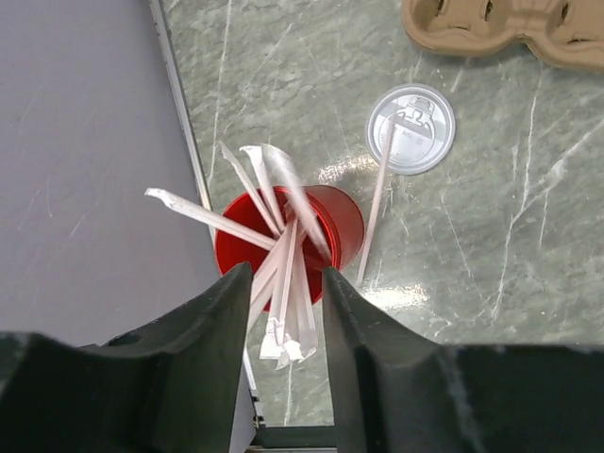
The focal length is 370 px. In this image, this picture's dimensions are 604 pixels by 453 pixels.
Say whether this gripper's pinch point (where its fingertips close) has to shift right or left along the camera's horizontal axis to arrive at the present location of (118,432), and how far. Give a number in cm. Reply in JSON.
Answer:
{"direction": "left", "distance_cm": 2.1}

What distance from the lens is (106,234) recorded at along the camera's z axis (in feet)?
1.194

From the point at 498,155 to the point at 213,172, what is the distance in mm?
333

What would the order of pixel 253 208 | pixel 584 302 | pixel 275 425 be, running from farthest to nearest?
pixel 275 425, pixel 584 302, pixel 253 208

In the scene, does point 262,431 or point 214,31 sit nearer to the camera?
point 214,31

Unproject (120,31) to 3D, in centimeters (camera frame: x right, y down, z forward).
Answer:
(-21.8, -23.8, 44.1)

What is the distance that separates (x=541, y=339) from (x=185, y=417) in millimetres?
426

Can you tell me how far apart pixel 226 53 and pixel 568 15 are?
0.357 meters

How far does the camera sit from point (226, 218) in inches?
11.73

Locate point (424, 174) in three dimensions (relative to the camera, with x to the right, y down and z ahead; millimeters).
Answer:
(135, -60, 403)

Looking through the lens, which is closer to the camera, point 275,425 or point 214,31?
point 214,31

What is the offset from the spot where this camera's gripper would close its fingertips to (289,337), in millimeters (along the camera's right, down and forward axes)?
(-2, 54, 95)

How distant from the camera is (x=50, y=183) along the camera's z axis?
319 millimetres

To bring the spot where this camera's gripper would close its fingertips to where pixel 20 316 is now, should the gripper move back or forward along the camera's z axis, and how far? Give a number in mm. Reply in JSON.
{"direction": "forward", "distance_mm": 125}

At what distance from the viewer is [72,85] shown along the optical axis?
36.0 centimetres

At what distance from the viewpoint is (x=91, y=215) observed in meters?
0.352

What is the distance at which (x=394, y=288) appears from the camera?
42.7 cm

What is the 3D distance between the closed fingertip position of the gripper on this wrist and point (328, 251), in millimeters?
160

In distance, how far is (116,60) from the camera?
426 millimetres

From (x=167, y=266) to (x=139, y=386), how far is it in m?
0.409

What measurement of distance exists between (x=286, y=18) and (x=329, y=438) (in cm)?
52.5

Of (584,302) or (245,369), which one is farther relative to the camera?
(245,369)

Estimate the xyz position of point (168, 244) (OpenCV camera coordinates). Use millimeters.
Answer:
(-160, 19, 446)

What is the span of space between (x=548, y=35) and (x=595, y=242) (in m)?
0.202

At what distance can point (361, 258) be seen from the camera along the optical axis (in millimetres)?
434

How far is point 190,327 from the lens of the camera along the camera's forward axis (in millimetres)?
83

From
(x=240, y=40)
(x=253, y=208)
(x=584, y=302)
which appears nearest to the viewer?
(x=253, y=208)
